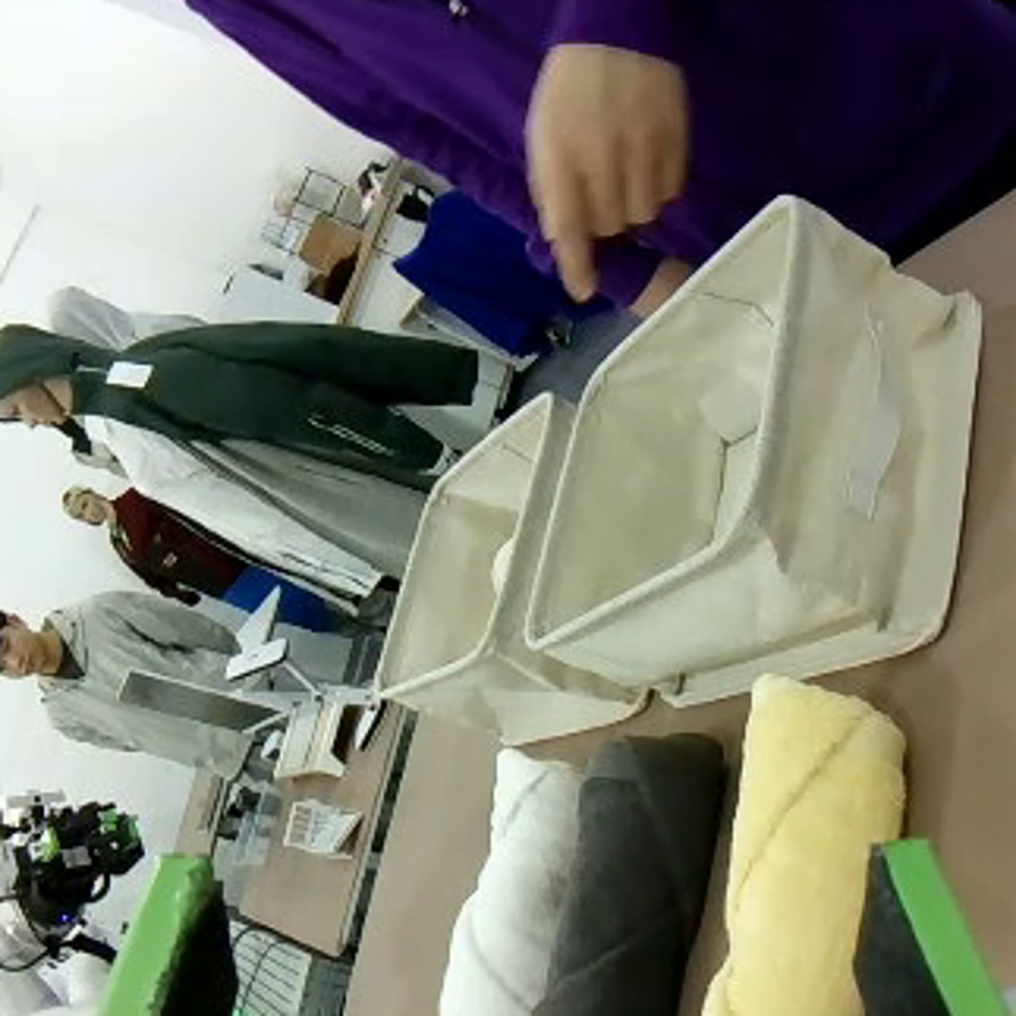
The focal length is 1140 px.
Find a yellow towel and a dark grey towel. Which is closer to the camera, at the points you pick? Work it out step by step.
Yellow towel: at (825, 759), depth: about 51.1 cm
Dark grey towel: at (649, 806), depth: about 65.4 cm
Compare the depths: 51.1 < 65.4
Answer: yellow towel
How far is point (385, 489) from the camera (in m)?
2.139
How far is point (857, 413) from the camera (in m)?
0.573
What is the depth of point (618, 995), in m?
0.621
